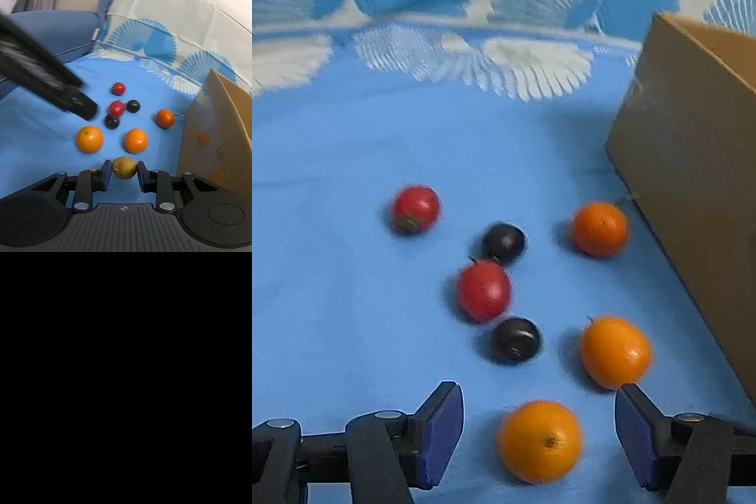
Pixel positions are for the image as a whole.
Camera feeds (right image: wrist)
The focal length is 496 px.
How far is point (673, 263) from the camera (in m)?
0.351
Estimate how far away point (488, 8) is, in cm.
50.4
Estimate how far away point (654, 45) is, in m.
0.350
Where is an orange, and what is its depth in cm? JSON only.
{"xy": [541, 440], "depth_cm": 20.6}
